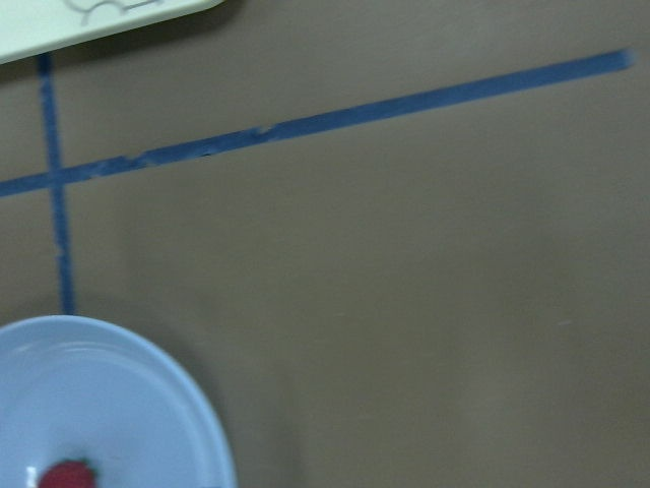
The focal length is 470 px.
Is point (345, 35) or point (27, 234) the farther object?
point (27, 234)

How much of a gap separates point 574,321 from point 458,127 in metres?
0.11

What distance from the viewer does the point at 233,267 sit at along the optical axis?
26.1 centimetres

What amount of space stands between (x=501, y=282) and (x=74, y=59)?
0.28 meters

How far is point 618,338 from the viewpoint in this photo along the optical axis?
0.750ft

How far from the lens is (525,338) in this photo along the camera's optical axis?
9.28 inches

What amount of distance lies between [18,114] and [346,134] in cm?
20.4

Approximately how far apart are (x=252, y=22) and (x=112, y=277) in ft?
0.55

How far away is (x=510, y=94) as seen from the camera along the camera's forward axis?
239mm

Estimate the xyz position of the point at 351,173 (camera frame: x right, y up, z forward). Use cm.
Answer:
(1.4, 3.7, 25.2)

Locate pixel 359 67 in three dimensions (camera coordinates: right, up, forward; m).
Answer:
(0.018, 0.094, 0.253)

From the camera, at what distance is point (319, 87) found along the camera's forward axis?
0.840 ft

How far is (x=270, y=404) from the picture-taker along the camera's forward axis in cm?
25.2

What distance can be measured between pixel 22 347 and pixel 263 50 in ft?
0.70

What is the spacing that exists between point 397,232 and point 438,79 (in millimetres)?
82

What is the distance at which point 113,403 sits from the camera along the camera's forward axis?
0.27m

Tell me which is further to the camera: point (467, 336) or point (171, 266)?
point (171, 266)

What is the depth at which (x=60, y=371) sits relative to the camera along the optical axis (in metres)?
0.27

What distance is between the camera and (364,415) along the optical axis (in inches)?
9.70

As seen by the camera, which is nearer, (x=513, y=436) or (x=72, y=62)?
(x=513, y=436)

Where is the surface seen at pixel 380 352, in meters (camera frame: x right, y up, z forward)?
(0.028, -0.058, 0.247)
